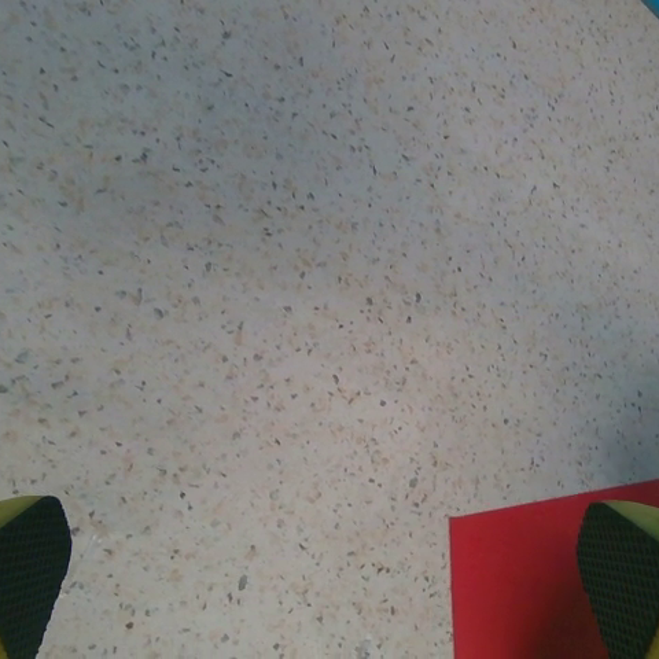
Please find the distance between the red paper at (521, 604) and the gripper's fingertips. In cm, please. Roughly is fine. Number only.
22
